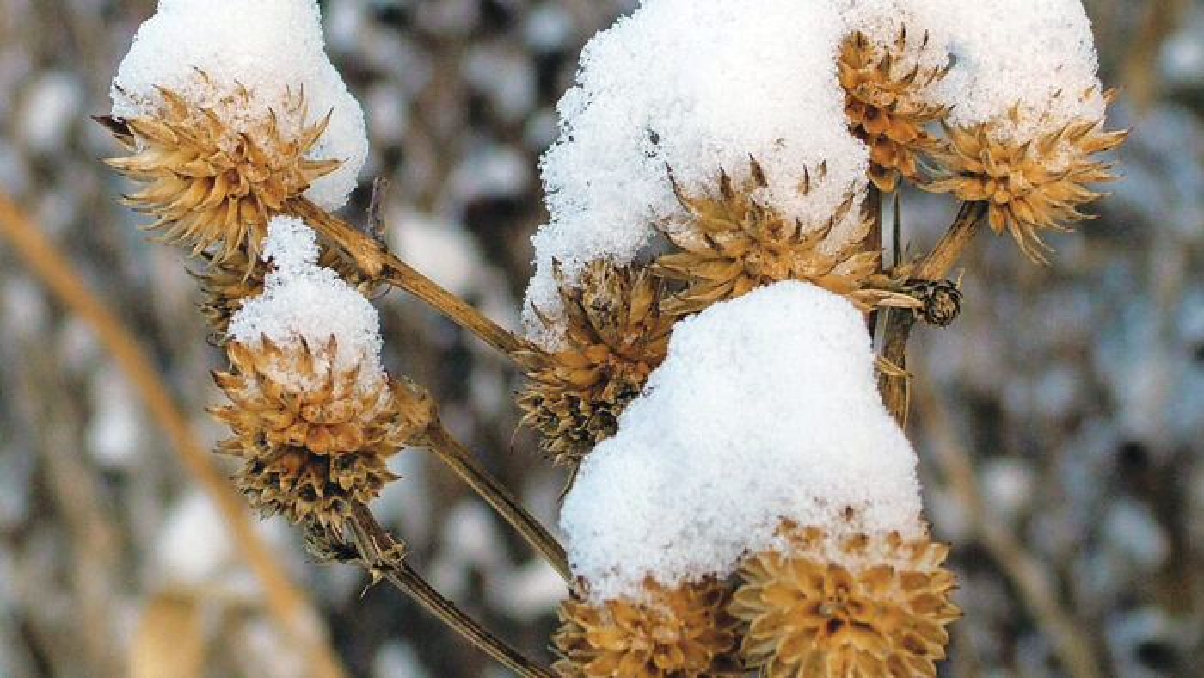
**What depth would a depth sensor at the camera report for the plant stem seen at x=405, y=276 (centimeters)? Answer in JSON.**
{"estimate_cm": 15.6}

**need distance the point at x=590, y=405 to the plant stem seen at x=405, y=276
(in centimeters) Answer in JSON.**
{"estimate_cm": 2.0}

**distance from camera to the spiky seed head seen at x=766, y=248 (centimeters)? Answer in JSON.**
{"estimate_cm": 14.5}

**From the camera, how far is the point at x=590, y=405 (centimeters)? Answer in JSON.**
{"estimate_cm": 15.4}

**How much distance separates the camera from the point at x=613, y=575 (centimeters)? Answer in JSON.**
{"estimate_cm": 13.8}

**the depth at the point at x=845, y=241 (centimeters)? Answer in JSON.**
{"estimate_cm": 14.8}

